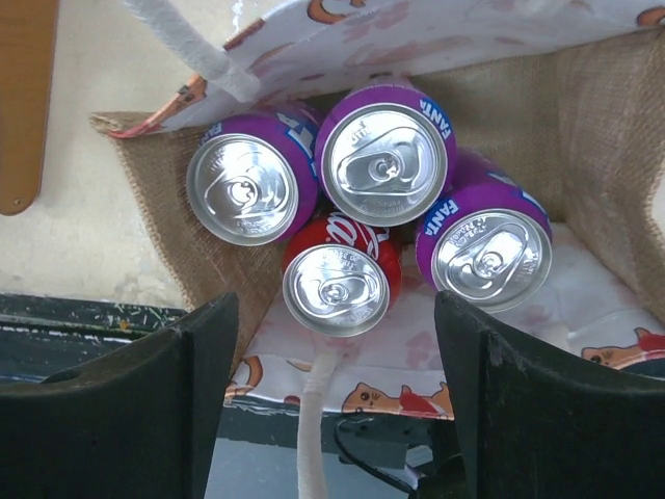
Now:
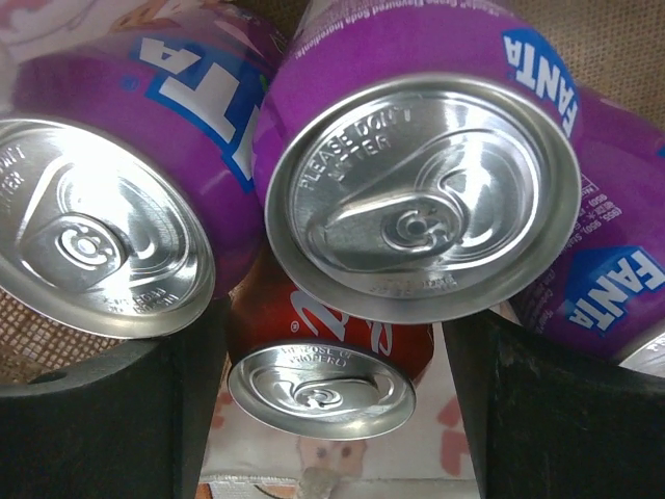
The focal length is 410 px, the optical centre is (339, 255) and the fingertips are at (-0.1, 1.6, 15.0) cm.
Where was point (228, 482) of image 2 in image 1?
[270, 356]
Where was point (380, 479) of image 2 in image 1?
[367, 365]
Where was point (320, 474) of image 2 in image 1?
[328, 359]
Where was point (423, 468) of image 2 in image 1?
[394, 362]
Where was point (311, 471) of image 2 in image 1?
[322, 357]
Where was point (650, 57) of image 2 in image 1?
[533, 150]
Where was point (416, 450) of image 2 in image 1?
[392, 354]
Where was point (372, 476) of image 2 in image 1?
[362, 364]
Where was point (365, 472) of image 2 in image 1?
[358, 361]
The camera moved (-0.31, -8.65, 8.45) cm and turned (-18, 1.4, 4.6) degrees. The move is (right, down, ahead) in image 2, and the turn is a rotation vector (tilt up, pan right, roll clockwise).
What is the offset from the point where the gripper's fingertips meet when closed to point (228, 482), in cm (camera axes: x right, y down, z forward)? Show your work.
Same point in image 1: (270, 356)
Lens distortion: small
Corrected for the turn = (270, 356) rotated by (18, -1.4, -4.6) degrees = (265, 231)
Parallax in y = 231 − 482 = -251 px
Pixels from centre = 231 − 255 = -24 px
Depth = (focal length × move down − pixels from centre × move ahead) ÷ parallax = (410 × (-8.65) − (-24) × 8.45) ÷ (-251) = (-3546.5 − (-202.8)) ÷ (-251) = -3343.7 ÷ (-251) = 13.3 cm
Right of the camera ≈ -3.7 cm
Down from the camera ≈ 7.5 cm
From the fingertips = (right, down, depth) − fingertips = (-3.7, 7.5, 13.3) − (-0.1, 1.6, 15.0) = (-3.6, 5.9, -1.7) cm
Between the fingers? no
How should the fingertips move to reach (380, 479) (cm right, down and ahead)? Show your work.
Same point in image 1: (367, 365)
Lens distortion: small
Corrected for the turn = (367, 365) rotated by (18, -1.4, -4.6) degrees = (359, 232)
Parallax in y = 232 − 479 = -247 px
Pixels from centre = 232 − 255 = -23 px
Depth = (focal length × move down − pixels from centre × move ahead) ÷ parallax = (410 × (-8.65) − (-23) × 8.45) ÷ (-247) = (-3546.5 − (-194.35)) ÷ (-247) = -3352.15 ÷ (-247) = 13.6 cm
Right of the camera = (x − centre x) × depth ÷ focal length = (380 − 339) × 13.6 ÷ 410 = 1.4 cm
Down from the camera = (y − centre y) × depth ÷ focal length = (479 − 255) × 13.6 ÷ 410 = 7.4 cm
From the fingertips = (right, down, depth) − fingertips = (1.4, 7.4, 13.6) − (-0.1, 1.6, 15.0) = (1.5, 5.8, -1.4) cm
Between the fingers? no
